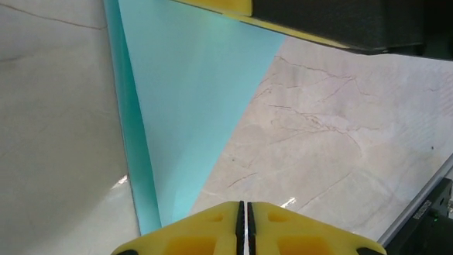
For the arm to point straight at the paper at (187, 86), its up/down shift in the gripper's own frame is 2.6 centimeters up.
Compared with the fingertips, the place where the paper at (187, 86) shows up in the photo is higher.
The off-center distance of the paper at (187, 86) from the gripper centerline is 2.2 centimeters left.
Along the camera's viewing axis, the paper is 11.7 centimeters out.
